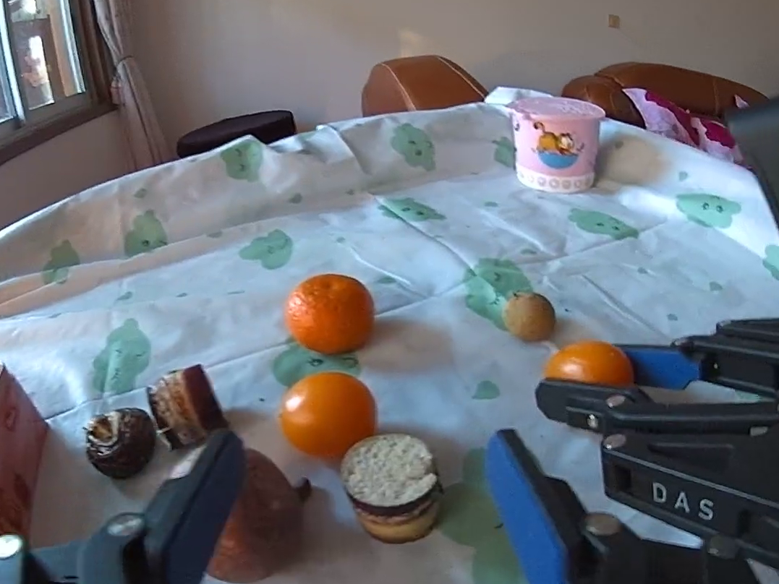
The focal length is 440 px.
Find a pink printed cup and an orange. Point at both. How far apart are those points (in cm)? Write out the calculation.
Pink printed cup: at (555, 131), depth ≈ 35.6 cm
Orange: at (330, 314), depth ≈ 21.9 cm
Offset in the image plane ≈ 26.2 cm
Depth offset = 35.6 - 21.9 = 13.7 cm
Distance = √(offset in the image plane² + depth offset²) = √(26.2² + 13.7²) = 29.6 cm
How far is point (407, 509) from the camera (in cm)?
12.9
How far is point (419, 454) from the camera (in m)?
0.144
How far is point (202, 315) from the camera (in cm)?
27.4
